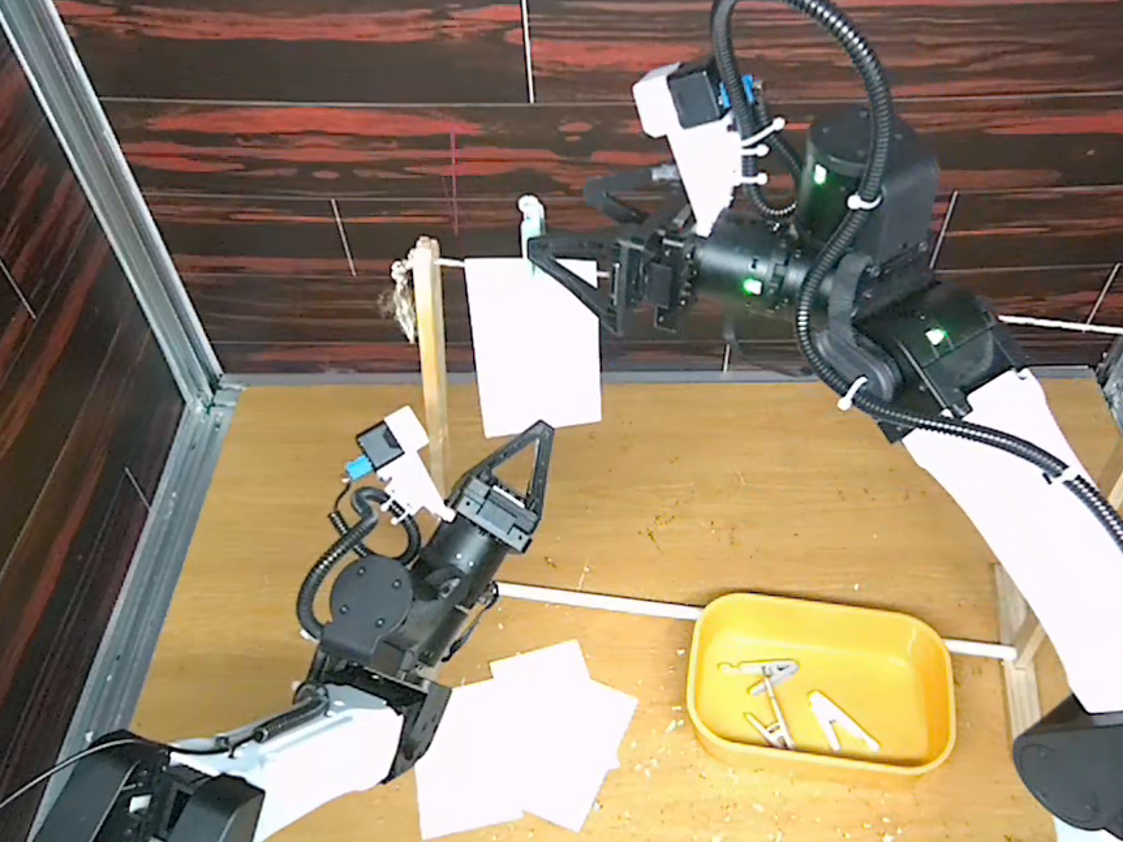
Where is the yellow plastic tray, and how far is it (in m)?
(797, 681), 0.961 m
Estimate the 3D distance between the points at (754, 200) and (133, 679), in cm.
80.9
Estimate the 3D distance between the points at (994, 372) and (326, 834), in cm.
69.7
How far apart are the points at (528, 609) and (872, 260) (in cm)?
61.2
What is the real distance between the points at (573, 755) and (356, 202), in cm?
62.4
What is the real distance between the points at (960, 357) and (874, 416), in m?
0.05
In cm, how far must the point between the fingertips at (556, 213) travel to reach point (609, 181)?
4.8
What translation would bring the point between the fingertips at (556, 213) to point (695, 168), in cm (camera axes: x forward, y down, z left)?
-7.3, -0.6, -8.3
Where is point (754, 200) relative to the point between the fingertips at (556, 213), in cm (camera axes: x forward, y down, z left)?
-5.7, 0.8, -12.0
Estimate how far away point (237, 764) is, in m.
0.50
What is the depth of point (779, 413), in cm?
119.6
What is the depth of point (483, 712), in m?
0.94
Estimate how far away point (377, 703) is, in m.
0.65
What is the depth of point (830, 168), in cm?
48.9
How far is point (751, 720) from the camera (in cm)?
91.8
